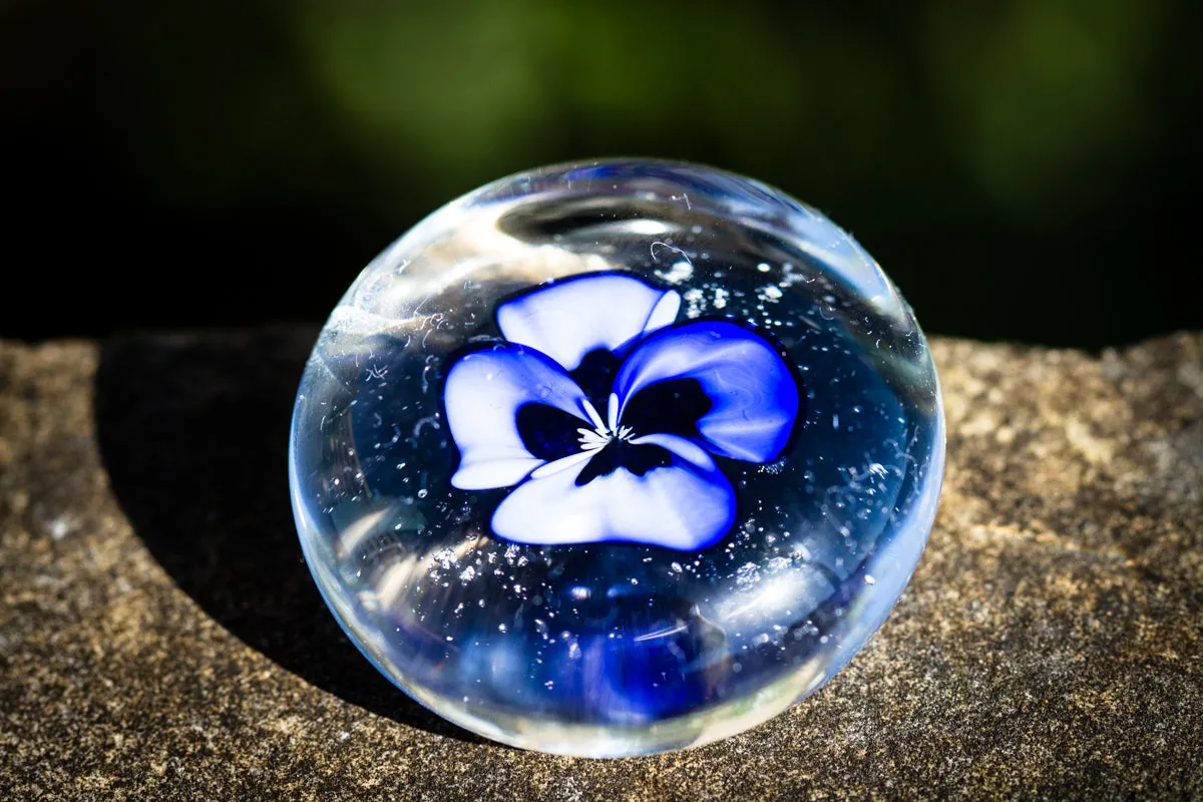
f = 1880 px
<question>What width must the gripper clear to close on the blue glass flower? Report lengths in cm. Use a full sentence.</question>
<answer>The real-world width of the blue glass flower is close to 3.8cm.</answer>
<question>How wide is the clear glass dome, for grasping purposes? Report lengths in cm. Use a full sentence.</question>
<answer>From the image, the width of the clear glass dome is estimated at 6.9cm.</answer>
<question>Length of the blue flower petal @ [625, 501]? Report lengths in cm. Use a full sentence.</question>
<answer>The longest side of the blue flower petal @ [625, 501] is approximately 2.5cm.</answer>
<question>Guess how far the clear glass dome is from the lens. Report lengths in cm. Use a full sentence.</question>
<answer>From the lens, the clear glass dome is about 19.7cm away.</answer>
